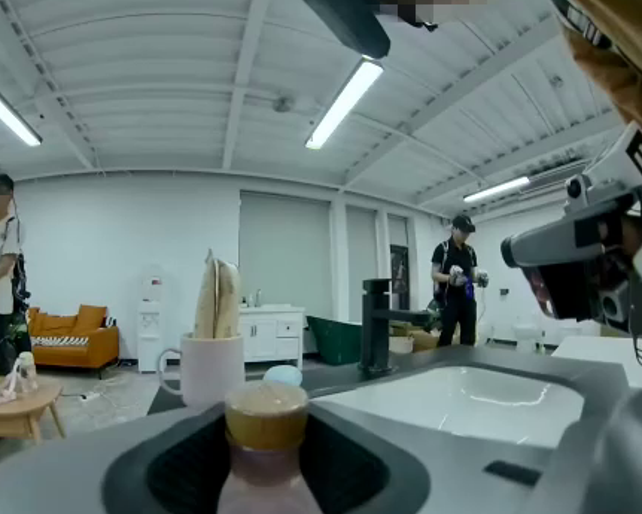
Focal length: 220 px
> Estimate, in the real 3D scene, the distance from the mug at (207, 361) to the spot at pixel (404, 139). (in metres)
3.029 metres
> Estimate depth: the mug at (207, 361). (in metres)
0.200 metres
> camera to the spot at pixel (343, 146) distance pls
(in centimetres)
297.2 centimetres
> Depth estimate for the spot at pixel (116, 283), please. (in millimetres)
2021 millimetres
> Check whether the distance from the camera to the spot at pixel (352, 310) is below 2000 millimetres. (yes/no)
No
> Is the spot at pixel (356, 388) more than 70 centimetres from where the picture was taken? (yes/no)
No
